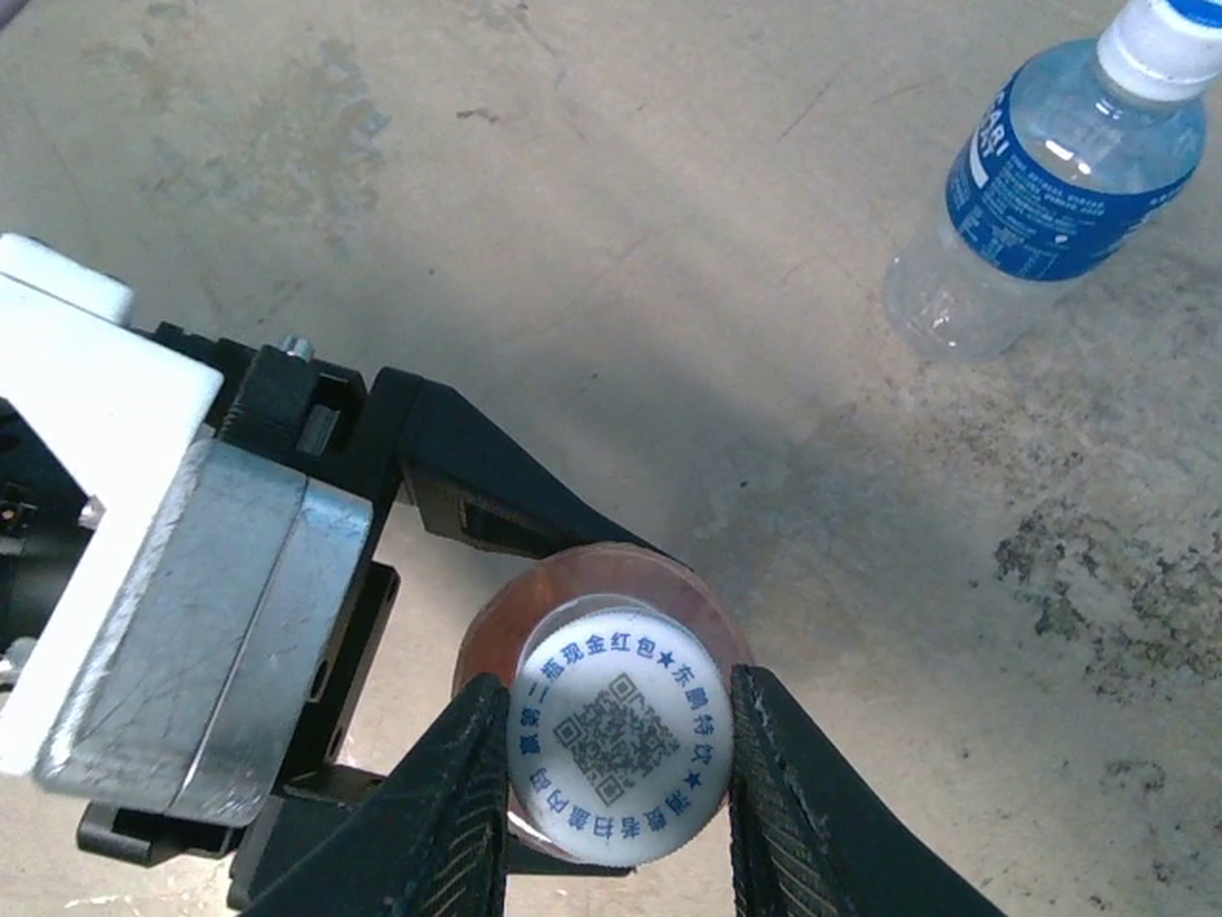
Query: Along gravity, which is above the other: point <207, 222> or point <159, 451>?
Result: point <159, 451>
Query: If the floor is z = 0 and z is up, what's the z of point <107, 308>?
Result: 223mm
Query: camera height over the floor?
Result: 302mm
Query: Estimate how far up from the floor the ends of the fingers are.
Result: 201mm
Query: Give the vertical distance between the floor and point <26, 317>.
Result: 222mm
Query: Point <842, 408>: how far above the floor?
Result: 0mm
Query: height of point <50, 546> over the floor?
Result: 179mm
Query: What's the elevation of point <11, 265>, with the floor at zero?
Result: 225mm
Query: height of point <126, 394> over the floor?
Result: 218mm
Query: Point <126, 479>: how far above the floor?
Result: 217mm
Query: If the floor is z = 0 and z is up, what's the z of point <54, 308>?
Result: 222mm
